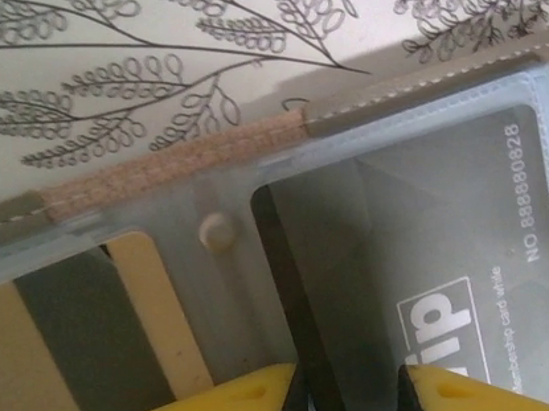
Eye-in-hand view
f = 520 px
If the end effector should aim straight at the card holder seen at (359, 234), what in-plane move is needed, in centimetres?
Right: 0.1 cm / up: 2.8 cm.

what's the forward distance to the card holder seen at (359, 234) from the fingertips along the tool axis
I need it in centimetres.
0.7 cm.

